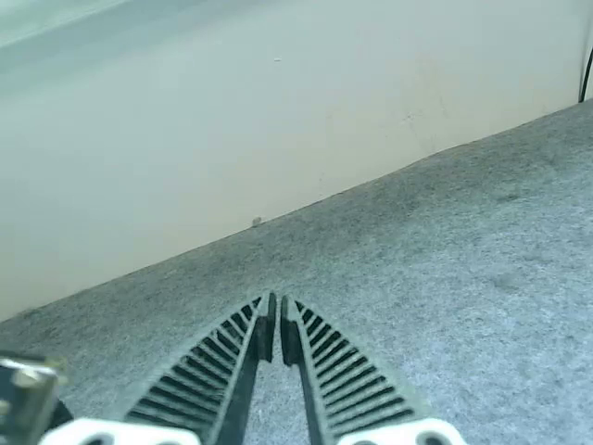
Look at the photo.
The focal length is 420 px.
camera to point x=314, y=119 distance pls
Use a full sentence.
Answer:
Point x=314, y=119 is at a depth of 0.429 meters.
From the camera, how far is point x=423, y=22? Use a full sentence.
Answer:
The depth at point x=423, y=22 is 0.409 meters.
Need depth of point x=283, y=252 from the camera. Use a full sentence.
Answer:
Measured from the camera, point x=283, y=252 is 0.397 meters away.
How far are point x=283, y=252 and point x=423, y=22 from each other? Use a full sentence.
Answer:
Measured in 3D, the distance from point x=283, y=252 to point x=423, y=22 is 0.262 meters.
